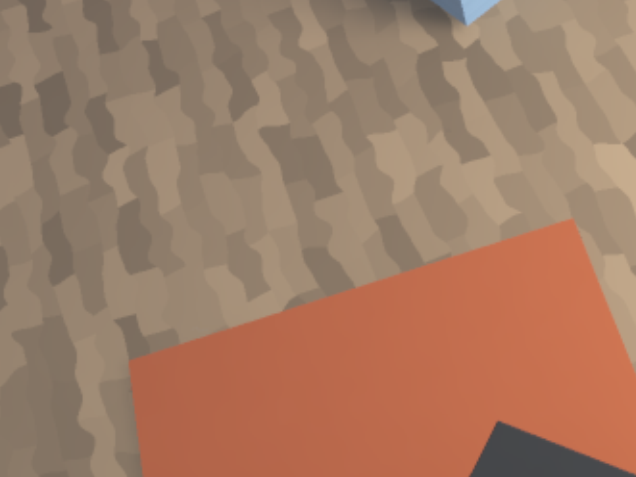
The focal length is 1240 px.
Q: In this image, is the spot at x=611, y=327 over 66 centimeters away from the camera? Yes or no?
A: no
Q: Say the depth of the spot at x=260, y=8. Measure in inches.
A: 26.4 inches
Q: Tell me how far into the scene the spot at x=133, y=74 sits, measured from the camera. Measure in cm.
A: 66.8 centimeters
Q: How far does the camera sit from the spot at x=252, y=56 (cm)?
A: 65.2 centimeters
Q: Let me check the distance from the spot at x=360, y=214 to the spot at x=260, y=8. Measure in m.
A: 0.153 meters
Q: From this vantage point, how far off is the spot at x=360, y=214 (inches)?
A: 22.8 inches
